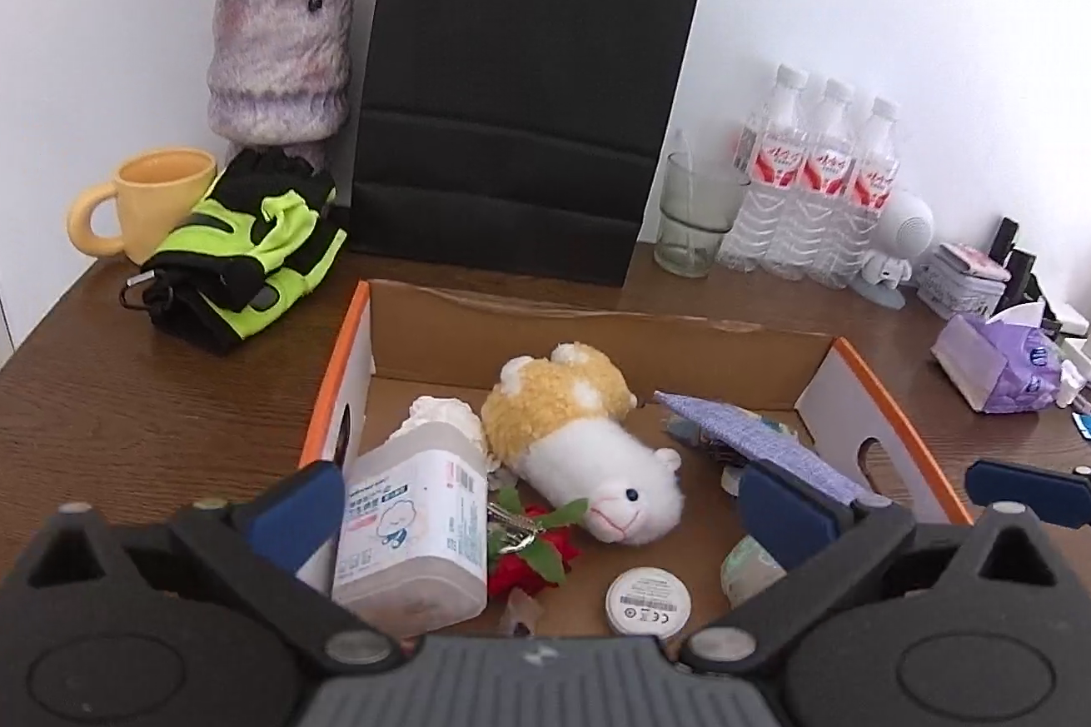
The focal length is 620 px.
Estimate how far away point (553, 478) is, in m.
0.296
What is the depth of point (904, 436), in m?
0.328
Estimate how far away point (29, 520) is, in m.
0.232
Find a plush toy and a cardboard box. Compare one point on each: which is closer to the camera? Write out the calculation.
Plush toy: at (549, 418), depth ~ 30.7 cm
Cardboard box: at (406, 343), depth ~ 38.1 cm
Depths: 30.7 < 38.1
Closer: plush toy
